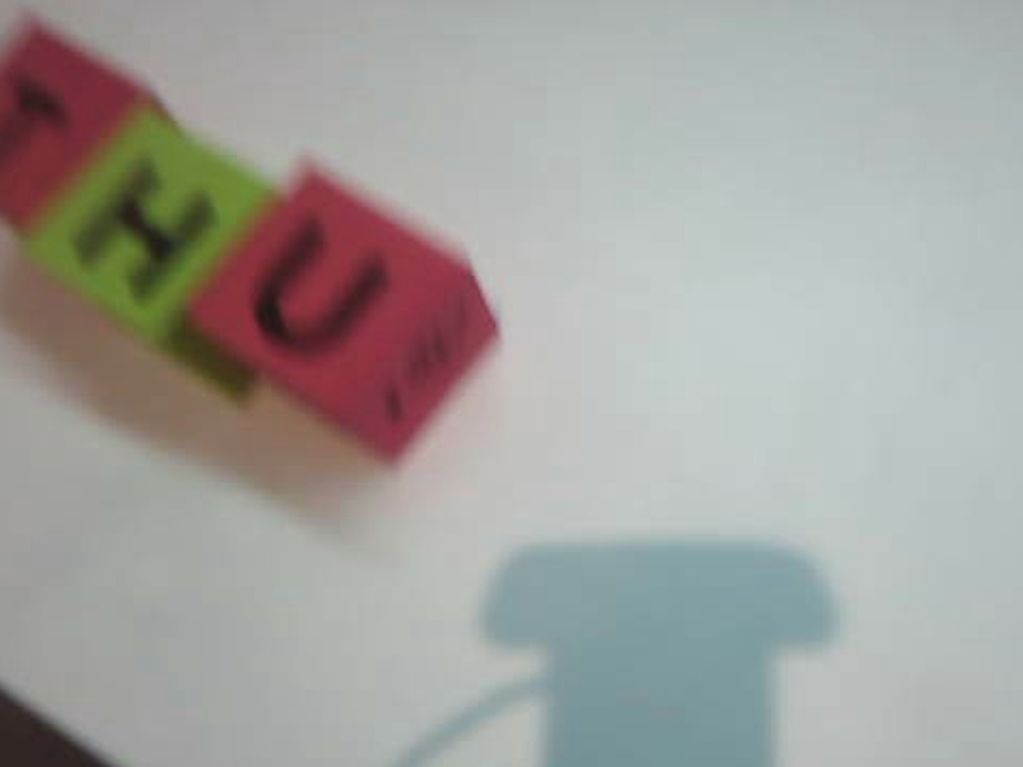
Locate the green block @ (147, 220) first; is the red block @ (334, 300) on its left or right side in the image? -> right
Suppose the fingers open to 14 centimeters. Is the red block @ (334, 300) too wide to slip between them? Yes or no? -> no
